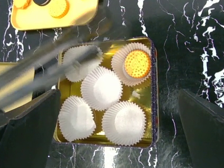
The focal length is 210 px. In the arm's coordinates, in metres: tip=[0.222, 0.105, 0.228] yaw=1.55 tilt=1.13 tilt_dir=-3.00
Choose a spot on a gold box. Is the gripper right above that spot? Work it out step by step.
Gold box: at (154, 97)
Going straight down, the gripper lands at: (162, 107)
Error right in the picture ≈ -0.004 m
Error up in the picture ≈ 0.013 m
Picture right, in the arm's axes = (cos(yaw), sin(yaw)) = (cos(1.55), sin(1.55)) = (0.021, 1.000)
Picture up, in the arm's axes = (-sin(yaw), cos(yaw)) = (-1.000, 0.021)
Move = error right · picture right + error up · picture up = -0.004 · (0.021, 1.000) + 0.013 · (-1.000, 0.021) = (-0.013, -0.004) m
Target = tip + move = (0.222, 0.105) + (-0.013, -0.004) = (0.209, 0.101) m
Distance to move = √((-0.013)² + (-0.004)²) = 0.014 m
Lined up (within 0.02 m)? 0.014 < 0.02, so yes
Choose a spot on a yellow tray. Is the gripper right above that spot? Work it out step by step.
Yellow tray: at (55, 20)
Going straight down, the gripper lands at: (162, 107)
Error right in the picture ≈ -0.220 m
Error up in the picture ≈ 0.188 m
Picture right, in the arm's axes = (cos(yaw), sin(yaw)) = (cos(1.55), sin(1.55)) = (0.021, 1.000)
Picture up, in the arm's axes = (-sin(yaw), cos(yaw)) = (-1.000, 0.021)
Move = error right · picture right + error up · picture up = -0.220 · (0.021, 1.000) + 0.188 · (-1.000, 0.021) = (-0.193, -0.216) m
Target = tip + move = (0.222, 0.105) + (-0.193, -0.216) = (0.029, -0.111) m
Distance to move = √((-0.193)² + (-0.216)²) = 0.290 m
Lined up (within 0.02 m)? 0.290 ≥ 0.02, so no
